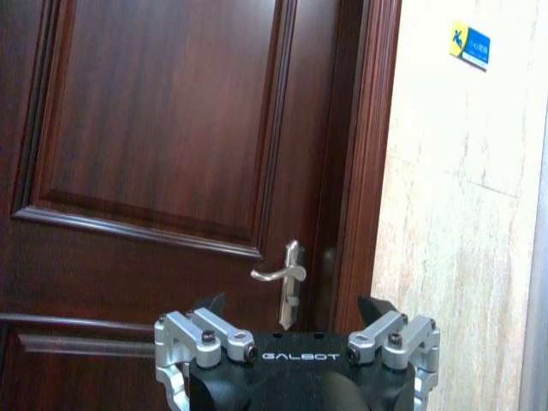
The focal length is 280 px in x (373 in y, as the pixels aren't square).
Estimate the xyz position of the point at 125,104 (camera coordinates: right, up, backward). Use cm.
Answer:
(-28.1, 14.5, -52.0)

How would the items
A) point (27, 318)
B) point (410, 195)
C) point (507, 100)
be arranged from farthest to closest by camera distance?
point (507, 100) → point (410, 195) → point (27, 318)

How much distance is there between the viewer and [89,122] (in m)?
0.503

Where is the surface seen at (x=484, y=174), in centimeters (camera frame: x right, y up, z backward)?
(49.2, 6.0, -65.4)

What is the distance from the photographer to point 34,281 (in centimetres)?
48.0

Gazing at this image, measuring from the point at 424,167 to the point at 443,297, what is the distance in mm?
222

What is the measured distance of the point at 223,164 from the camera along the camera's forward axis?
1.886 ft

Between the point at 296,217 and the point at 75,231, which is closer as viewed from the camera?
the point at 75,231

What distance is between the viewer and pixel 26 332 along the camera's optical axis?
0.477 metres

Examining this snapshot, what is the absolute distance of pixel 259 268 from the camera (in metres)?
0.594

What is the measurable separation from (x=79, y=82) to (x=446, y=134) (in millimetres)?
746

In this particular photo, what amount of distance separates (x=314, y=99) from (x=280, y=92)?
81mm

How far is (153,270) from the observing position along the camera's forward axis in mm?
533

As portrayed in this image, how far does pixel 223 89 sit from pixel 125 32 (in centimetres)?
19.0

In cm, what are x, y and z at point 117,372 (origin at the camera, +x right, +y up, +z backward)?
(-29.6, -23.0, -51.8)

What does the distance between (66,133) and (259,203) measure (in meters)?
0.364

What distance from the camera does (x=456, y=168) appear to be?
630 mm

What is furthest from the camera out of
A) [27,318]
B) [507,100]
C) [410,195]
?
[507,100]

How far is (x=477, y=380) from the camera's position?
643 mm

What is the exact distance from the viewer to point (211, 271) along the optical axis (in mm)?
564

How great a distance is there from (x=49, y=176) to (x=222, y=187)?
0.298m
